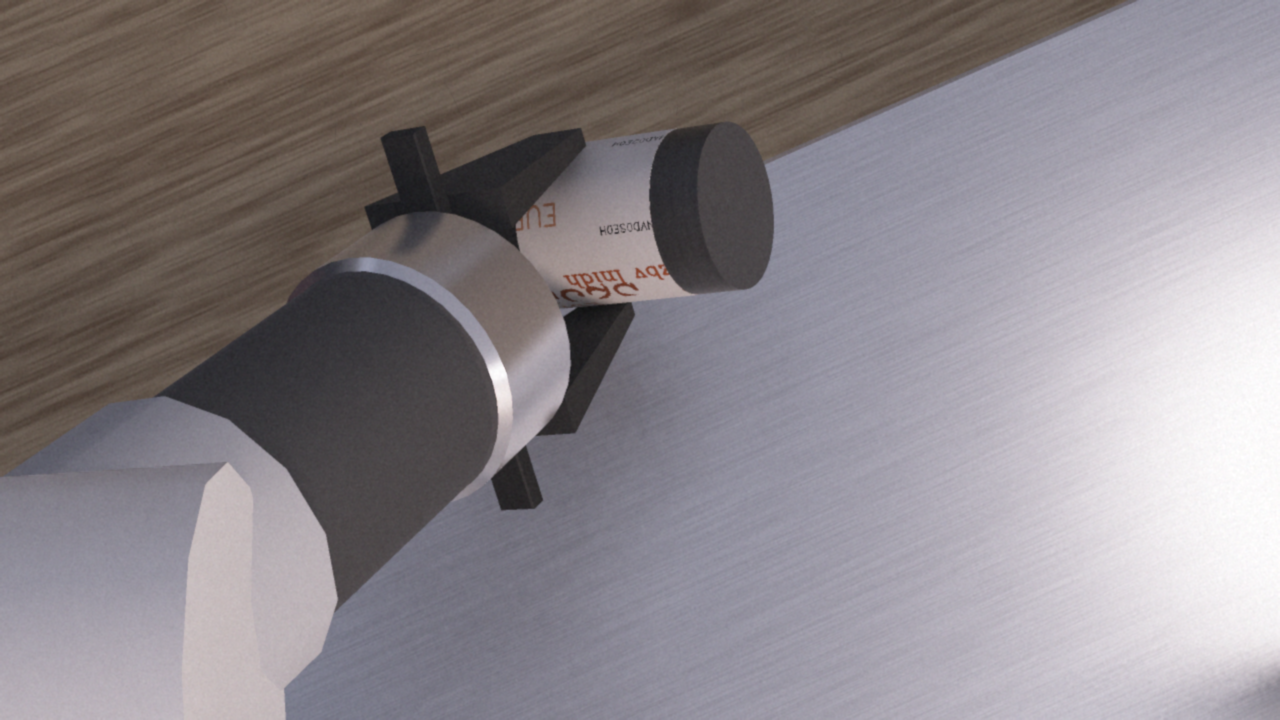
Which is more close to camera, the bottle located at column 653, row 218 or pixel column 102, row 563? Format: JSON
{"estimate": "pixel column 102, row 563"}
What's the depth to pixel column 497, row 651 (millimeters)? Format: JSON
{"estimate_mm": 807}
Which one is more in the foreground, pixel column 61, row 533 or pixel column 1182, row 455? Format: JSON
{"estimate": "pixel column 61, row 533"}
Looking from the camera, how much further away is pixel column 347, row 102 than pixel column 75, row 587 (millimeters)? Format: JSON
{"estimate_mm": 1231}
